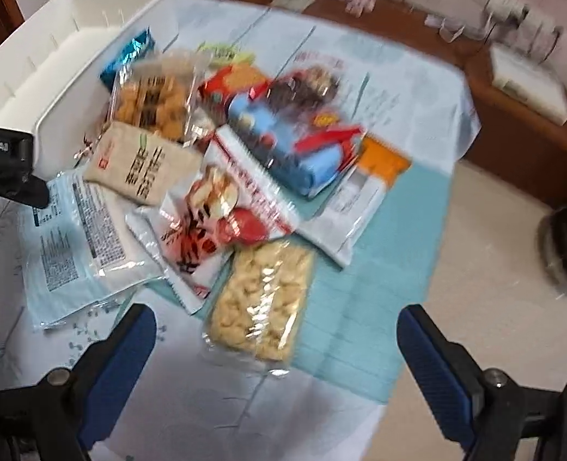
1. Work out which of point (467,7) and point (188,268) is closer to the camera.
Point (188,268).
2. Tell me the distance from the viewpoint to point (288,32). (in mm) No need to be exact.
412 millimeters.
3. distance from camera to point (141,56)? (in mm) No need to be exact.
301 millimeters.
